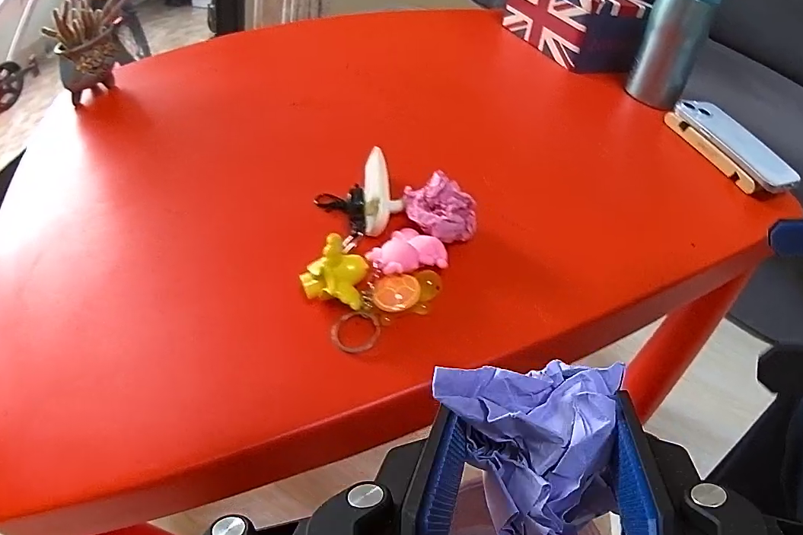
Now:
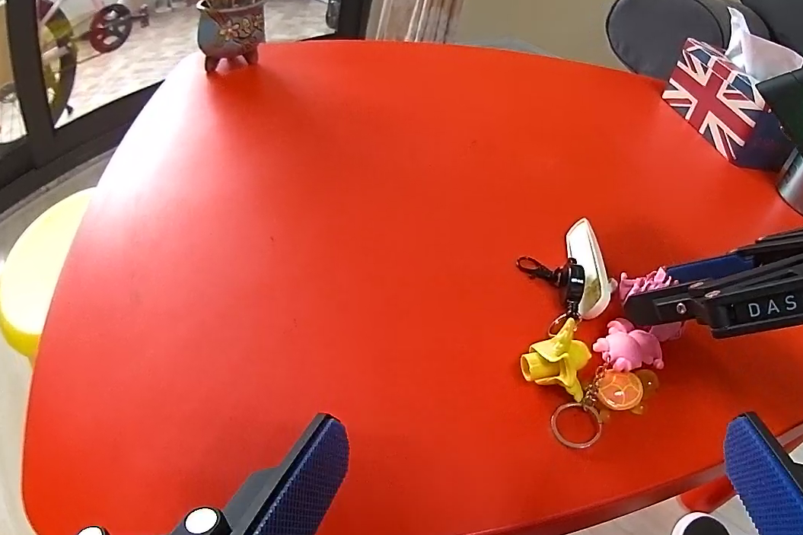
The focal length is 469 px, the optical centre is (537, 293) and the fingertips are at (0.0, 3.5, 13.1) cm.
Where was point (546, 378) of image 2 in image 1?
[320, 293]
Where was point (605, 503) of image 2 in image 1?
[385, 401]
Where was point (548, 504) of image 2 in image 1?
[324, 407]
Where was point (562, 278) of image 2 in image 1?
[349, 205]
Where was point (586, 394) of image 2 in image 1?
[363, 302]
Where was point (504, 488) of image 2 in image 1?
[287, 400]
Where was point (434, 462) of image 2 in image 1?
[230, 384]
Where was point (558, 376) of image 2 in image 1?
[327, 288]
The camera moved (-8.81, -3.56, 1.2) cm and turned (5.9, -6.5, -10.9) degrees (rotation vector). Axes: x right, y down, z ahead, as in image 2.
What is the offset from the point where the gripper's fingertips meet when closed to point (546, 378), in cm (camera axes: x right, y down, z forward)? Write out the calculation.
Same point in image 1: (320, 293)
Lens distortion: too large to triangulate
Depth by eye ~ 21.8 cm
Right of the camera = (x - centre x) * depth / focal length = (546 - 537) * 21.8 / 469 = 0.4 cm
Down from the camera = (y - centre y) * depth / focal length = (378 - 293) * 21.8 / 469 = 4.0 cm
Offset = (right, down, depth) - fingertips = (0.4, 4.0, 21.8) - (0.0, 3.5, 13.1) = (0.4, 0.5, 8.7) cm
Between the fingers? no
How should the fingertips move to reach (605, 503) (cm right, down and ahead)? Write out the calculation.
Same point in image 1: (385, 401)
Lens distortion: too large to triangulate
Depth by eye ~ 19.6 cm
Right of the camera ~ 3.1 cm
Down from the camera ~ 9.5 cm
Offset = (right, down, depth) - fingertips = (3.1, 9.5, 19.6) - (0.0, 3.5, 13.1) = (3.1, 6.0, 6.5) cm
Between the fingers? no
